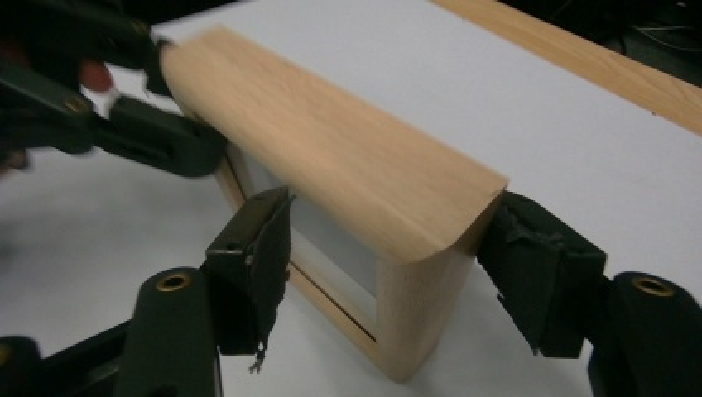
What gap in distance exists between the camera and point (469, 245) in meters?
0.082

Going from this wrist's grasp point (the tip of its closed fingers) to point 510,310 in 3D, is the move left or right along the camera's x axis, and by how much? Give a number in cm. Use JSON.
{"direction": "right", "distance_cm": 2.9}

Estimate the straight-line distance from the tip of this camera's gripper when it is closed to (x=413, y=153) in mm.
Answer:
34

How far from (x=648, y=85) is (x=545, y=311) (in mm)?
364

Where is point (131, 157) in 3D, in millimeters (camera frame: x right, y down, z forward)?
(-82, -15, 134)

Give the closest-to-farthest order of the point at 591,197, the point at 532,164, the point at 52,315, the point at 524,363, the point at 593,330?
the point at 593,330
the point at 524,363
the point at 52,315
the point at 591,197
the point at 532,164

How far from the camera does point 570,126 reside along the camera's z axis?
26.6 centimetres

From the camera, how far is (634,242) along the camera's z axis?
203 millimetres

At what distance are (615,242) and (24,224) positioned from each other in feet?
1.210

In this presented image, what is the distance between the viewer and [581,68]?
346 millimetres

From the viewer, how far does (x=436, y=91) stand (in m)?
0.303

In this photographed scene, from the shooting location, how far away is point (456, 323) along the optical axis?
7.10 inches

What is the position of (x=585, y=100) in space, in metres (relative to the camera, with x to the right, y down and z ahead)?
(0.187, -0.078, 0.285)

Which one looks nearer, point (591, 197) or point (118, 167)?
point (591, 197)

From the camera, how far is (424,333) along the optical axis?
0.116 metres

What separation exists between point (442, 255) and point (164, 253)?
7.76 inches

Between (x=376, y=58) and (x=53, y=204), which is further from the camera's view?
(x=376, y=58)

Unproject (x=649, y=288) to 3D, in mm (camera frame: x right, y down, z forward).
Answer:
(53, 16, 64)

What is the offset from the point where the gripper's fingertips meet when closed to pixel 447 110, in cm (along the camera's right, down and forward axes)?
(6.9, -7.7, 17.5)

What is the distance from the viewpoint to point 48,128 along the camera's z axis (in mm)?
112

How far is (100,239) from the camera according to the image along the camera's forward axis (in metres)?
0.226

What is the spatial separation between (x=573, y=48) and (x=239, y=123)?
40.3 centimetres

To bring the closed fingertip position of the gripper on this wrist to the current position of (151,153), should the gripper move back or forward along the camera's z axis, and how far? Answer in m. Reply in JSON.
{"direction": "forward", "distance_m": 0.019}

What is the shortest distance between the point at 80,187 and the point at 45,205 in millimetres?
23

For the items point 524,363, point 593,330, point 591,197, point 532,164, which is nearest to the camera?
point 593,330

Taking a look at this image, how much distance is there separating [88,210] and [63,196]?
0.094ft
